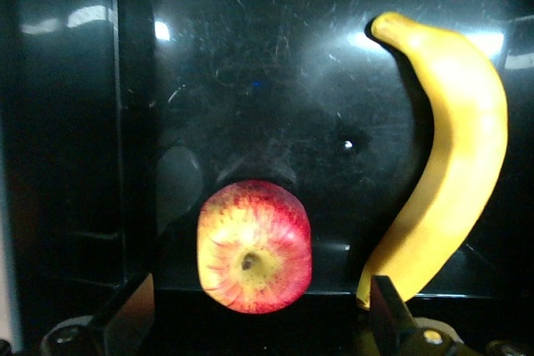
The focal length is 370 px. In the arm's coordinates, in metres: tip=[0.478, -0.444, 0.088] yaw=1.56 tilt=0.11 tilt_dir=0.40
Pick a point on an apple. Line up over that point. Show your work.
Apple: pixel (253, 245)
Going straight down, the gripper lands at: (262, 266)
Error right in the picture ≈ -0.004 m
Error up in the picture ≈ 0.012 m
Picture right, in the arm's axes = (cos(yaw), sin(yaw)) = (cos(1.56), sin(1.56)) = (0.011, 1.000)
Picture up, in the arm's axes = (-sin(yaw), cos(yaw)) = (-1.000, 0.011)
Move = error right * picture right + error up * picture up = -0.004 * (0.011, 1.000) + 0.012 * (-1.000, 0.011) = (-0.012, -0.004) m
Goal = tip + move = (0.478, -0.444) + (-0.012, -0.004) = (0.466, -0.448) m
Length of the move = sqrt((-0.012)^2 + (-0.004)^2) = 0.013 m
Lined up before the move (within 0.02 m)? 0.013 < 0.02, so yes
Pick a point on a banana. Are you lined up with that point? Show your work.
Banana: pixel (449, 153)
Going straight down, the gripper lands at: (262, 266)
Error right in the picture ≈ 0.111 m
Error up in the picture ≈ 0.051 m
Picture right, in the arm's axes = (cos(yaw), sin(yaw)) = (cos(1.56), sin(1.56)) = (0.011, 1.000)
Picture up, in the arm's axes = (-sin(yaw), cos(yaw)) = (-1.000, 0.011)
Move = error right * picture right + error up * picture up = 0.111 * (0.011, 1.000) + 0.051 * (-1.000, 0.011) = (-0.050, 0.112) m
Goal = tip + move = (0.478, -0.444) + (-0.050, 0.112) = (0.428, -0.332) m
Length of the move = sqrt((-0.050)^2 + 0.112^2) = 0.123 m
Lined up (within 0.02 m)? 0.123 >= 0.02, so no
